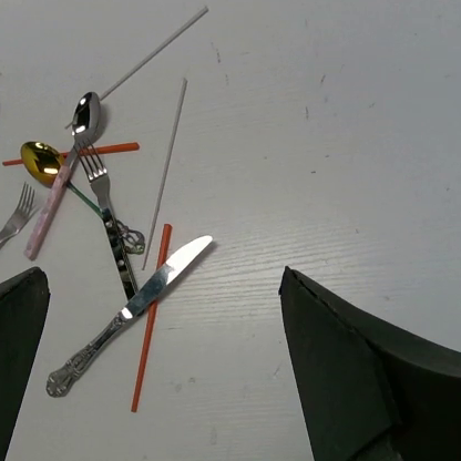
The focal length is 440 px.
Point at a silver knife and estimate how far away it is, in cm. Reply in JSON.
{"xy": [62, 379], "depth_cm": 44.3}
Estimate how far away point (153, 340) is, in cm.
43.1
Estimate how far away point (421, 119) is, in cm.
41.9
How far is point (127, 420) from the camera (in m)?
0.414
